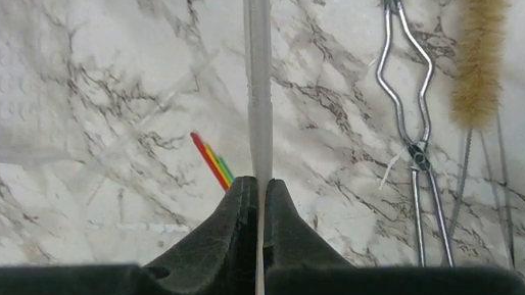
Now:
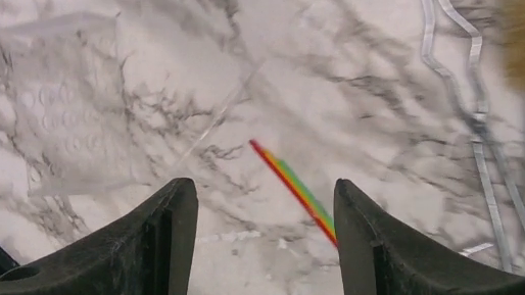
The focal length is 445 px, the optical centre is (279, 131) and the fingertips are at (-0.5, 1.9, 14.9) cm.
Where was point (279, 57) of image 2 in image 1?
[233, 53]
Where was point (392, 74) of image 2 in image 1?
[343, 88]
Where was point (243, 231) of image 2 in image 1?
[172, 224]
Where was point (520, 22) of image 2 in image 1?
[474, 58]
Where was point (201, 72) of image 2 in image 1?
[152, 55]
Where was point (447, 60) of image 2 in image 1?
[398, 83]
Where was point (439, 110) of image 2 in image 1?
[383, 132]
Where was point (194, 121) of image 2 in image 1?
[138, 104]
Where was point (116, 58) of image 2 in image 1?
[67, 26]
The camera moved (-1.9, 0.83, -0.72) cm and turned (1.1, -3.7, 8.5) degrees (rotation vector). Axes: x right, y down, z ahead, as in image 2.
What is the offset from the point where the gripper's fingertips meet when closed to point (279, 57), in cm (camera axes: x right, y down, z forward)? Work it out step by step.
Match in image 1: (233, 53)
Lens distortion: small
Corrected for the turn = (233, 53) rotated by (-1.1, 3.7, -8.5) degrees = (252, 68)
Parallax in x = 252 − 279 = -27 px
Pixels from centre = 252 − 279 = -27 px
Depth = (focal length × move right − pixels from centre × move ahead) ÷ parallax = (445 × (-1.9) − (-27) × (-0.72)) ÷ (-27) = (-845.5 − 19.44) ÷ (-27) = -864.94 ÷ (-27) = 32.0 cm
Right of the camera = (x − centre x) × depth ÷ focal length = (279 − 279) × 32.0 ÷ 445 = 0.0 cm
Down from the camera = (y − centre y) × depth ÷ focal length = (57 − 131) × 32.0 ÷ 445 = -5.3 cm
From the fingertips = (right, down, depth) − fingertips = (0.0, -5.3, 32.0) − (-0.5, 1.9, 14.9) = (0.5, -7.2, 17.1) cm
Between the fingers? no
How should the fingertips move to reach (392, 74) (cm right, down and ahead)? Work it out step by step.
Match in image 1: (343, 88)
Lens distortion: small
Corrected for the turn = (343, 88) rotated by (-1.1, 3.7, -8.5) degrees = (366, 85)
Parallax in x = 366 − 392 = -26 px
Pixels from centre = 366 − 279 = 87 px
Depth = (focal length × move right − pixels from centre × move ahead) ÷ parallax = (445 × (-1.9) − 87 × (-0.72)) ÷ (-26) = (-845.5 − (-62.64)) ÷ (-26) = -782.86 ÷ (-26) = 30.1 cm
Right of the camera = (x − centre x) × depth ÷ focal length = (392 − 279) × 30.1 ÷ 445 = 7.6 cm
Down from the camera = (y − centre y) × depth ÷ focal length = (74 − 131) × 30.1 ÷ 445 = -3.9 cm
From the fingertips = (right, down, depth) − fingertips = (7.6, -3.9, 30.1) − (-0.5, 1.9, 14.9) = (8.1, -5.8, 15.2) cm
Between the fingers? no
